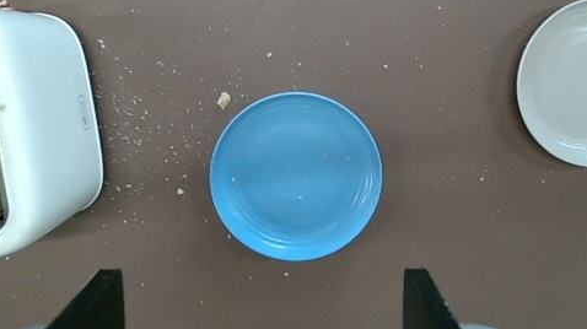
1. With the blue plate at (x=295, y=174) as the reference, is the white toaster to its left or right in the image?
left
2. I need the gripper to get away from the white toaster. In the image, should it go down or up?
down
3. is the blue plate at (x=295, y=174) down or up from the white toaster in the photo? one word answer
down
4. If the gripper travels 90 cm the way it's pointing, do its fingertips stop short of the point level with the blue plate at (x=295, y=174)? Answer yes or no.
no
